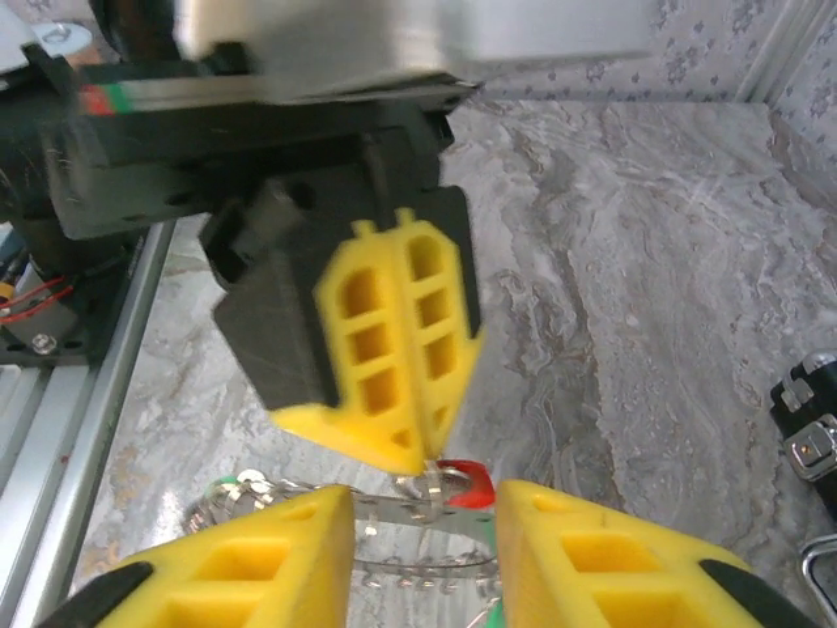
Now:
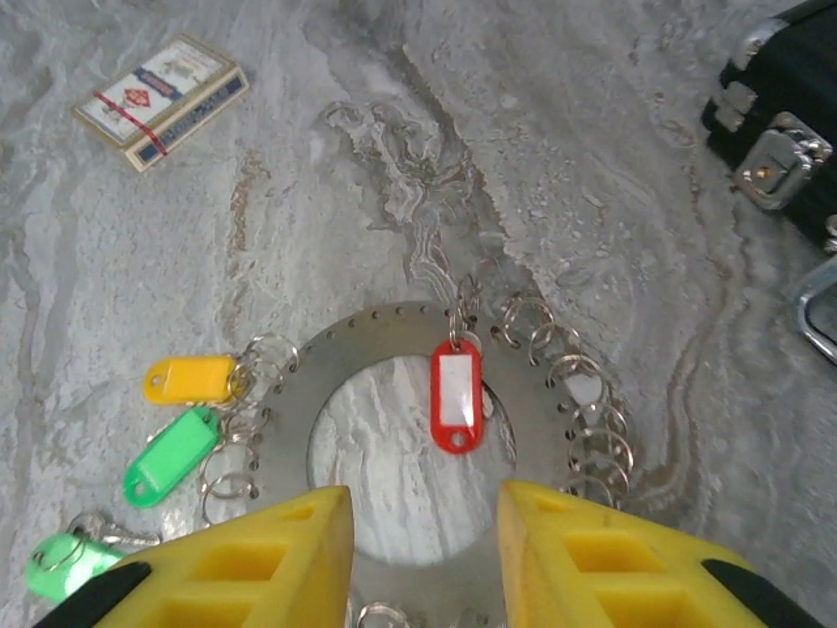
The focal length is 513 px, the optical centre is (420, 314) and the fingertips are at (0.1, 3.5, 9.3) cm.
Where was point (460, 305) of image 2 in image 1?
[553, 447]
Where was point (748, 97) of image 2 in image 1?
[808, 393]
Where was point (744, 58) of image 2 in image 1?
[812, 366]
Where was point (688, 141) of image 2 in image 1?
[756, 404]
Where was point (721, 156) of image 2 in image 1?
[778, 425]
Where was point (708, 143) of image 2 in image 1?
[770, 411]
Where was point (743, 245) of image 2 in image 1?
[777, 496]
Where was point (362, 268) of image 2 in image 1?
[492, 392]
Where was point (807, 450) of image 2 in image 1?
out of view
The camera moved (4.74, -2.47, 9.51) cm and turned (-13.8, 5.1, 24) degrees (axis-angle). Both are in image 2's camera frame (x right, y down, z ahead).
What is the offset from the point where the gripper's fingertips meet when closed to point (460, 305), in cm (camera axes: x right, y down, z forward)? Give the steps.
In image 1: (553, 447)
Lens distortion: small
With the camera's turn undone = (553, 447) rotated by (13.8, -5.1, -24) degrees = (520, 269)
Shift in x = 520 - 460 = 60 px
Pixels from centre = 520 - 420 = 100 px
Depth = (focal length * move right - pixels from centre * move ahead) / shift = (513 * 4.74 - 100 * 9.51) / 60 = (2431.62 - 951) / 60 = 1480.62 / 60 = 24.7 cm
Right of the camera = (x - centre x) * depth / focal length = (460 - 420) * 24.7 / 513 = 1.9 cm
Down from the camera = (y - centre y) * depth / focal length = (305 - 314) * 24.7 / 513 = -0.4 cm
Offset = (right, down, depth) - fingertips = (1.9, -0.4, 24.7) - (0.1, 3.5, 9.3) = (1.8, -3.9, 15.4) cm
Would the fingertips close on that exact spot? no
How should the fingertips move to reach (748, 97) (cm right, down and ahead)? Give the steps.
In image 1: (808, 393)
Lens distortion: small, but the parallax is too slight for a reliable depth
Estimated depth ≈ 22.3 cm
Right of the camera ≈ 14.5 cm
Down from the camera ≈ -9.6 cm
Offset = (right, down, depth) - fingertips = (14.5, -9.6, 22.3) - (0.1, 3.5, 9.3) = (14.4, -13.1, 13.0) cm
Would the fingertips close on that exact spot? no
